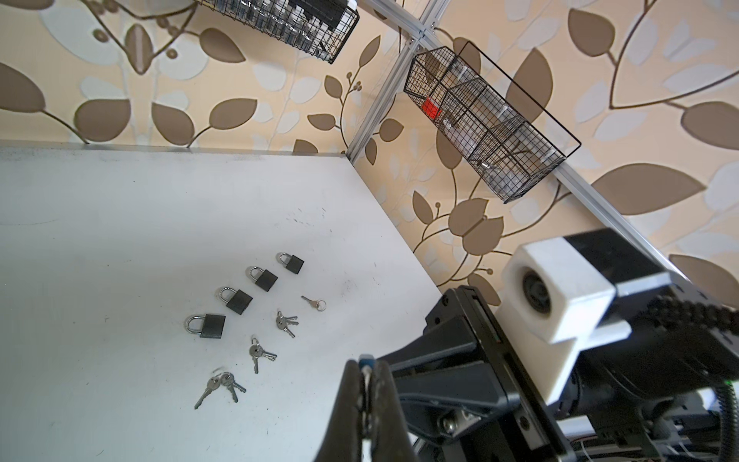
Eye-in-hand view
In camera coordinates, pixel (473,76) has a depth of 63 cm.
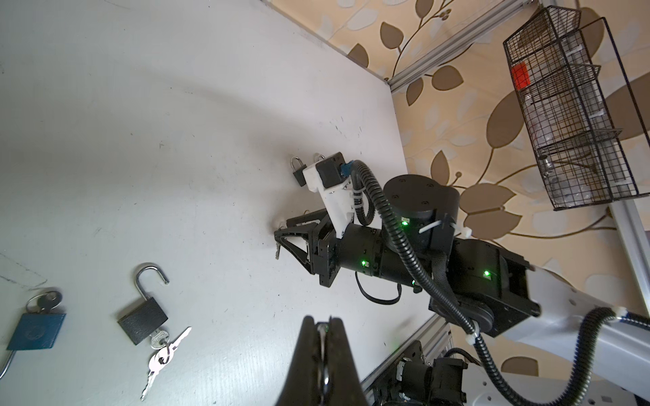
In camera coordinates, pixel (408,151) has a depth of 81 cm.
